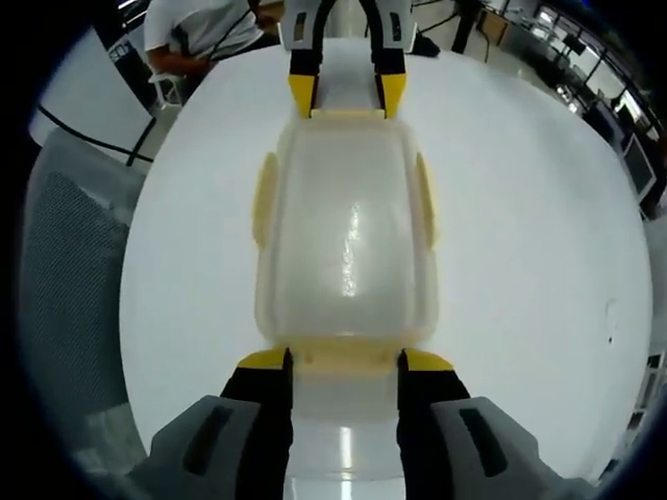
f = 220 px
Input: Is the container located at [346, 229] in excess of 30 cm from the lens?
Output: No.
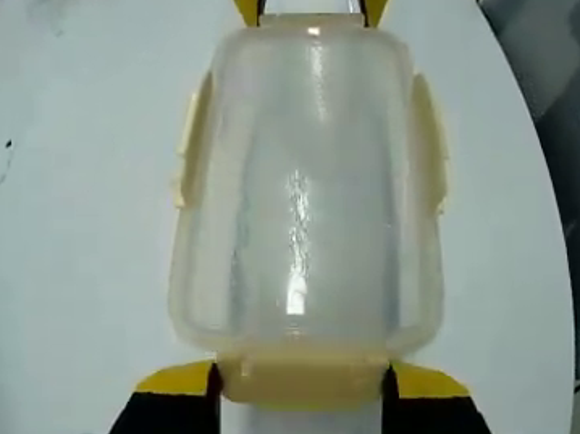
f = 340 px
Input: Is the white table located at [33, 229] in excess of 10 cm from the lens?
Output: Yes.
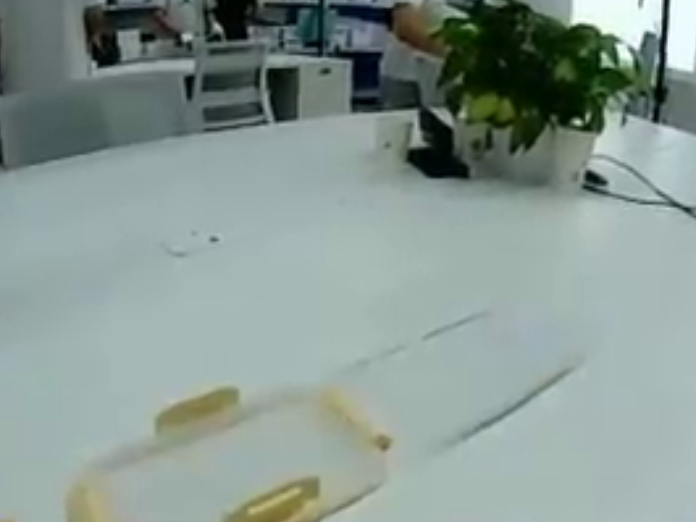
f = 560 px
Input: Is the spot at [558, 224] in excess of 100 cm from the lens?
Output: No.
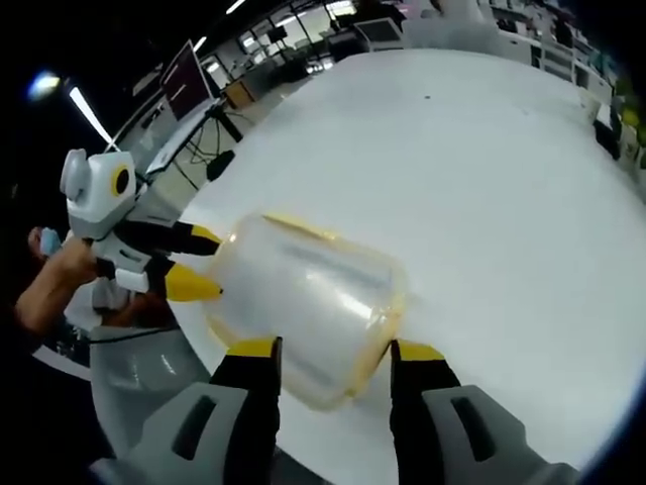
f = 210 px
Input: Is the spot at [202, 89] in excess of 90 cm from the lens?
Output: No.
